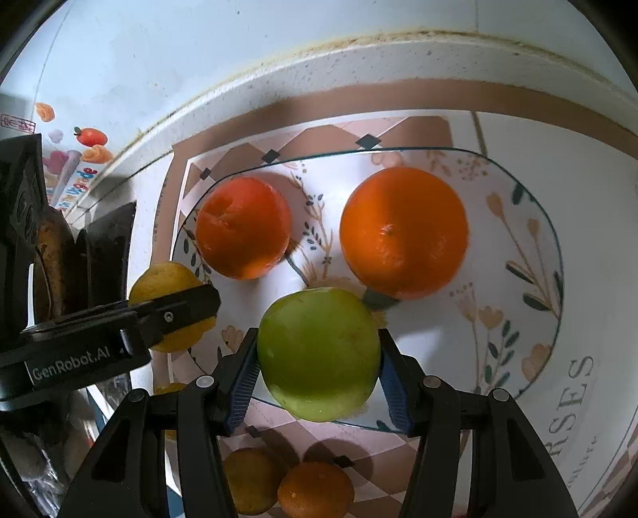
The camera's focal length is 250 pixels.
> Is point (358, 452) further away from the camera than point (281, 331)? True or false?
true
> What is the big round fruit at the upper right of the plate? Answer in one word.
Orange
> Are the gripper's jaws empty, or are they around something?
Around a fruit
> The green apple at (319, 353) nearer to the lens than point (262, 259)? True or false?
true
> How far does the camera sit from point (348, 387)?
8.4cm
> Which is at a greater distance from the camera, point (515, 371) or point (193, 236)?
point (193, 236)
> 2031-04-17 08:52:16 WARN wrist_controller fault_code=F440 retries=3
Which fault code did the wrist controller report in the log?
The wrist controller reported fault code F440.
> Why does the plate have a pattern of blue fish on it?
The plate doesn't have blue fish on it; it is decorated with leafy stems and flowers.
